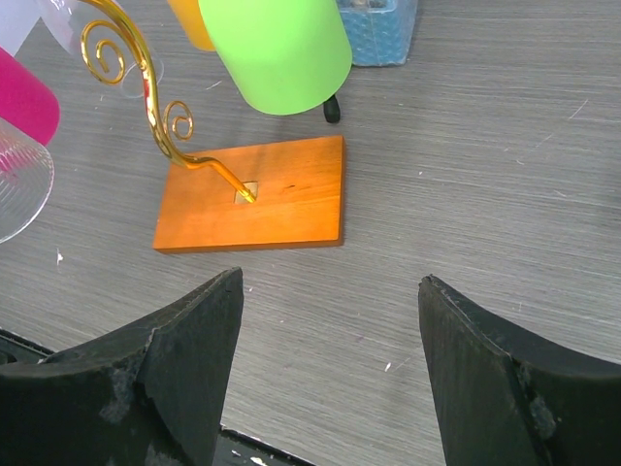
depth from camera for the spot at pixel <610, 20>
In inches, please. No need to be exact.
Somewhere near 17 inches.
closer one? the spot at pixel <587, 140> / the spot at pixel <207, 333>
The spot at pixel <207, 333>, by the look of it.
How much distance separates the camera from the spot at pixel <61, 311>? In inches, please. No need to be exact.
20 inches.
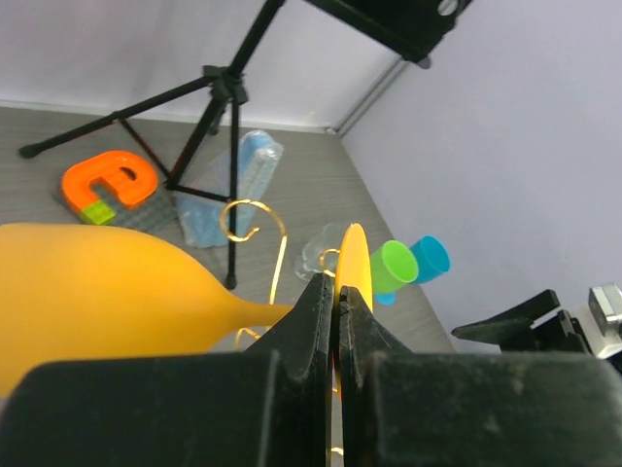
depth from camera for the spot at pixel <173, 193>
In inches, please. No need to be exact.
Somewhere near 29 inches.
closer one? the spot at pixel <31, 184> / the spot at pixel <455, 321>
The spot at pixel <31, 184>, by the look of it.
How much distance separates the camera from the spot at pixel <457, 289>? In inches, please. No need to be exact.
39 inches.
